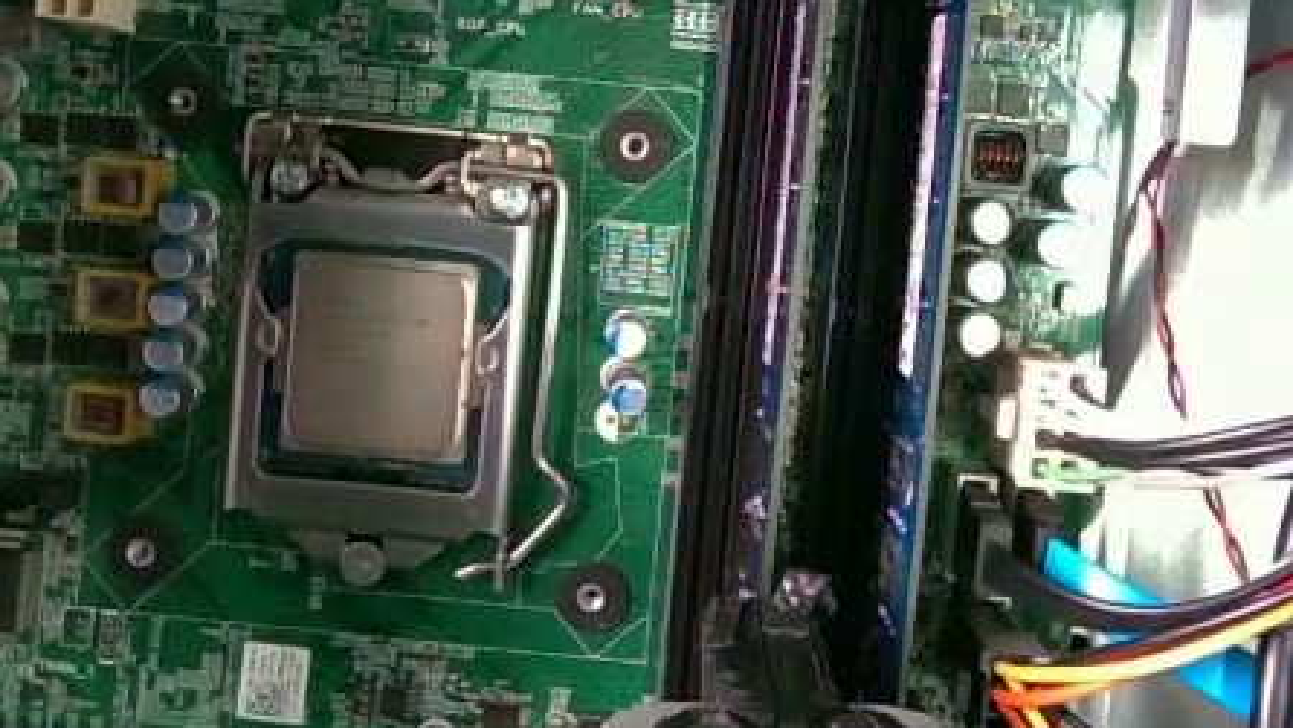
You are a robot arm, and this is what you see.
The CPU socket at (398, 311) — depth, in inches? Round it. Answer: I'd say 7 in.
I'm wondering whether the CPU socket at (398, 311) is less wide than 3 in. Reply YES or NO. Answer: YES
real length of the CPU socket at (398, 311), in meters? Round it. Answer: I'd put the CPU socket at (398, 311) at 0.07 m.
